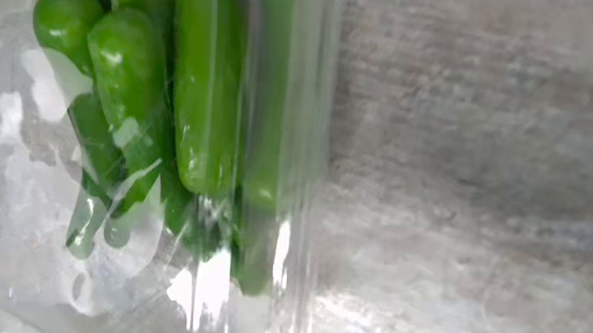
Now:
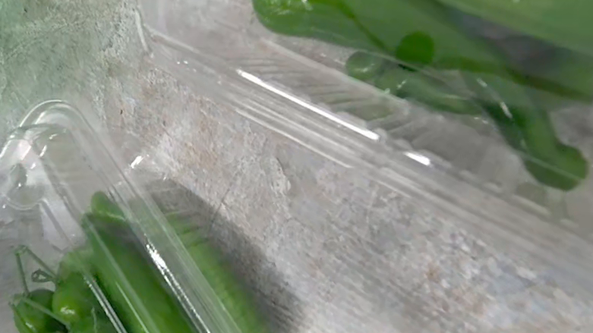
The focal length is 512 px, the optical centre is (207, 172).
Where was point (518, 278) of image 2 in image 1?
out of view
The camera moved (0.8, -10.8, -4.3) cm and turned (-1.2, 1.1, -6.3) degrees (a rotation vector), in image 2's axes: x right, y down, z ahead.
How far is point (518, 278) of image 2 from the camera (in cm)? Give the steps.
Same point in image 1: out of view, so can't triangulate
Depth ~ 17.0 cm
